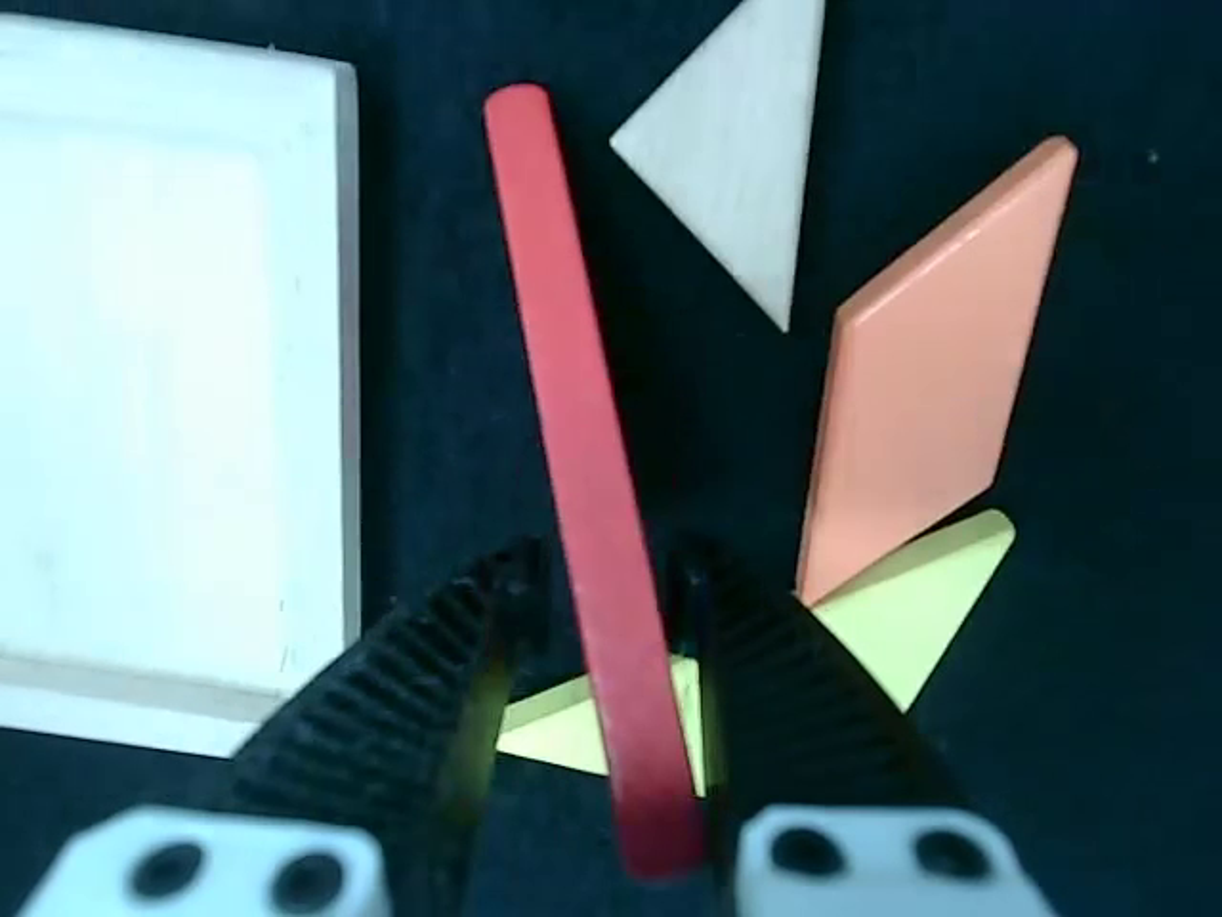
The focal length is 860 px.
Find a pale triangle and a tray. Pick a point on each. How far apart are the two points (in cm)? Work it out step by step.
Pale triangle: pixel (734, 144), depth ≈ 11.1 cm
Tray: pixel (170, 363), depth ≈ 13.4 cm
Offset across the image ≈ 8.7 cm
Depth offset = 13.4 - 11.1 = 2.3 cm
Total distance = √(offset across the image² + depth offset²) = √(8.7² + 2.3²) = 9.0 cm
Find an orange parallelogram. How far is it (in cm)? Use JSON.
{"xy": [934, 371], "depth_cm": 12.4}
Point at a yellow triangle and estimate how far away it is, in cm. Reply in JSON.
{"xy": [900, 629], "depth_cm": 14.5}
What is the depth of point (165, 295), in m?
0.129
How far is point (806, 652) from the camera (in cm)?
10.2
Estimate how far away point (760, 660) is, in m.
0.101
